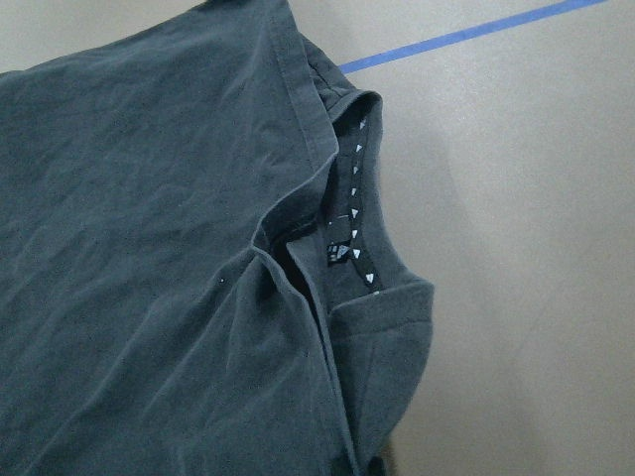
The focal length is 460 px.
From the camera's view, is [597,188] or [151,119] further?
[151,119]

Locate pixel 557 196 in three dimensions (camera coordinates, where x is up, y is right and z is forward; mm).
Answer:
(25, 153, 294)

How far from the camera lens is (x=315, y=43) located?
0.38 metres

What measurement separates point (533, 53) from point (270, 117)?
7.78 inches

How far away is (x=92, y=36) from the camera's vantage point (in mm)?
441

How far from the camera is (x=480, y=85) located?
1.097 feet

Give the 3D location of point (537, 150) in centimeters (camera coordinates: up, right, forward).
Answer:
(5.8, 14.7, 30.8)

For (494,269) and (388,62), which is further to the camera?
(388,62)

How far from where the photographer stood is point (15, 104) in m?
0.42

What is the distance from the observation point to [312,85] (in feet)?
1.07

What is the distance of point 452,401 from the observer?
0.873 ft

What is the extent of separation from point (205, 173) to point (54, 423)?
0.20 meters

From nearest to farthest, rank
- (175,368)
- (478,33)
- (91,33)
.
(175,368) < (478,33) < (91,33)

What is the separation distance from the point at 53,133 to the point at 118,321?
191 millimetres

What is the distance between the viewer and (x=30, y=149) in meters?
0.39

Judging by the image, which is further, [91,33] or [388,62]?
[91,33]

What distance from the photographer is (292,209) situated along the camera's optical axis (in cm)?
28.7

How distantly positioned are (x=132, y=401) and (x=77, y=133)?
0.765 feet

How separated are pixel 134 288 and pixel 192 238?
2.07 inches

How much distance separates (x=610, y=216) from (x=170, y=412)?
0.29 meters

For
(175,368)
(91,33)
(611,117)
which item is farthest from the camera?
(91,33)

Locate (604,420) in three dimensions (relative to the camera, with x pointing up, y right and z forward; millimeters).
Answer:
(-100, 154, 247)

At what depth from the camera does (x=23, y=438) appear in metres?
0.30
